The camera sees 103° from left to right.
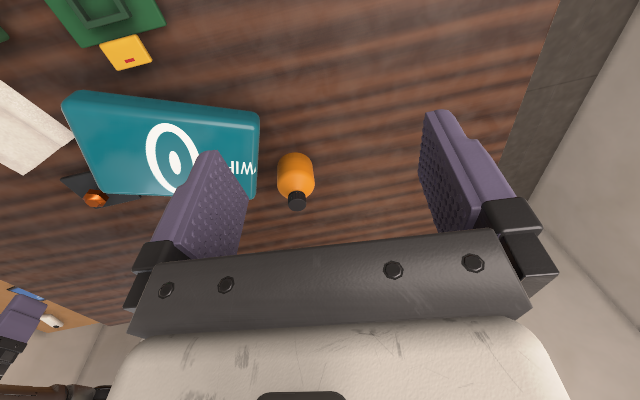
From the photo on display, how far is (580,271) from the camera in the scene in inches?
63.22

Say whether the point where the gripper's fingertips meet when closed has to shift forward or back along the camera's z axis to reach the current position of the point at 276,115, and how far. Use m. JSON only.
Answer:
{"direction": "forward", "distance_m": 0.348}

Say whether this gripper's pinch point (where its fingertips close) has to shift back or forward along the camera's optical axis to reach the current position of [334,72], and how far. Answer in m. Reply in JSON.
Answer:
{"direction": "forward", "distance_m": 0.305}

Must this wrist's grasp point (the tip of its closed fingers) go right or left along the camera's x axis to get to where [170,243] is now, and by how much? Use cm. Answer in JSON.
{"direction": "left", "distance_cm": 5.3}

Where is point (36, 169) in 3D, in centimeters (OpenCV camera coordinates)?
(-55.5, -6.0, 50.3)

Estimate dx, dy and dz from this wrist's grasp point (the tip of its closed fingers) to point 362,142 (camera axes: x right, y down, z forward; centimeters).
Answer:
(8.8, -10.2, 41.0)

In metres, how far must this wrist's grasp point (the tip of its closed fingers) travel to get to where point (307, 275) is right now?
0.076

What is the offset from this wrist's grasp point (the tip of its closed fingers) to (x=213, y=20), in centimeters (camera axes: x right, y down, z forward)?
(-15.4, -23.8, 23.8)

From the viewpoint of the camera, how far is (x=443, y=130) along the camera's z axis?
0.323 ft

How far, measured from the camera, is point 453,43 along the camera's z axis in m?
0.423

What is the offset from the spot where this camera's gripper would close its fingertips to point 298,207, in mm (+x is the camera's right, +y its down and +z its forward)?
(-42, 33, 352)

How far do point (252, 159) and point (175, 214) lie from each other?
385mm

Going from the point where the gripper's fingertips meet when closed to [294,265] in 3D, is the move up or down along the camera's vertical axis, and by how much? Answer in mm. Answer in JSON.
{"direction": "down", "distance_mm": 36}

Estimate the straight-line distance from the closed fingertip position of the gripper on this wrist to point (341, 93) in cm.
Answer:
37.6

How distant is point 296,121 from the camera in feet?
1.608

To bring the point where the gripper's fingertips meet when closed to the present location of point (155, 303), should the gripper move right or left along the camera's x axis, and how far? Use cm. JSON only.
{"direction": "left", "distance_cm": 4.5}

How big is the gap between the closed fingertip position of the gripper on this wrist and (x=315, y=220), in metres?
0.575

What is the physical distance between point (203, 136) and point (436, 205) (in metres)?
0.409

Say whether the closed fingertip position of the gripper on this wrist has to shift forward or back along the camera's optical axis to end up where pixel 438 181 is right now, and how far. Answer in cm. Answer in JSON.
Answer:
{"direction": "back", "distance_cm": 3.0}

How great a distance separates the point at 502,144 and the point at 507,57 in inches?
7.97
